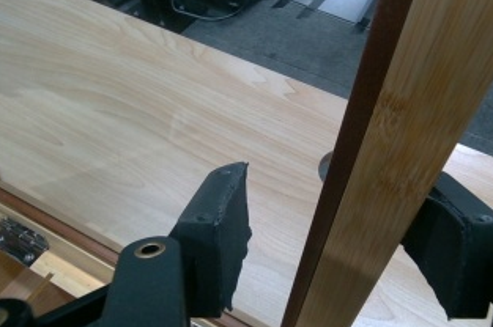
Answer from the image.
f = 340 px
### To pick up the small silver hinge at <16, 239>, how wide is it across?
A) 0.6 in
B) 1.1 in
A) 0.6 in

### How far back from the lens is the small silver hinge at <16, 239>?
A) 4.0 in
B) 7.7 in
B) 7.7 in

